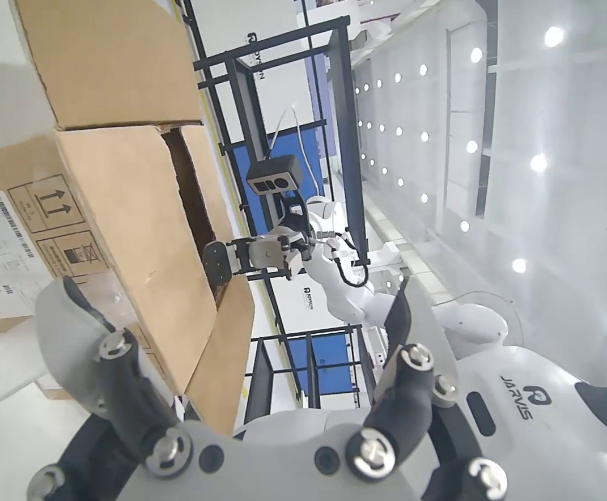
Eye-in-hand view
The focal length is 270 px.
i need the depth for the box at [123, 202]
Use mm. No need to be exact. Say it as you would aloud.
One hundred ninety-two millimetres.
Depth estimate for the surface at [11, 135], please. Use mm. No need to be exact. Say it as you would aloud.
One hundred forty-five millimetres.
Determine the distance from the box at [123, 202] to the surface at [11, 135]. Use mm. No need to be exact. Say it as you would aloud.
Seventy-seven millimetres.
